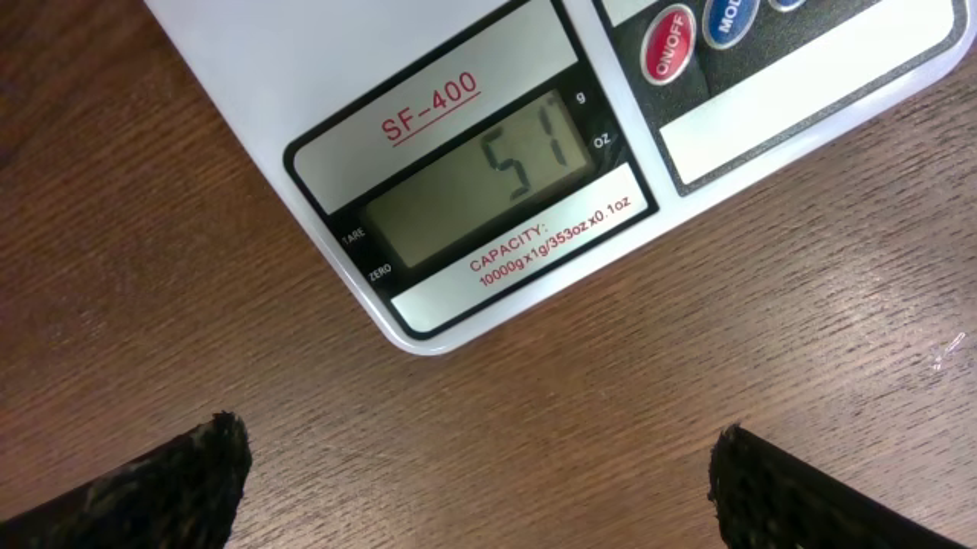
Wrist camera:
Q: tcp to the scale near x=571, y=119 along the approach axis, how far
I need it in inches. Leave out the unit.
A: 1.7
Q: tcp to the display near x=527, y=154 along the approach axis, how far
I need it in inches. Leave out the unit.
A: 1.6
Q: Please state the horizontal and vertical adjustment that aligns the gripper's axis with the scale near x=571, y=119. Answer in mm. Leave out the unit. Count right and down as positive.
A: [19, -55]
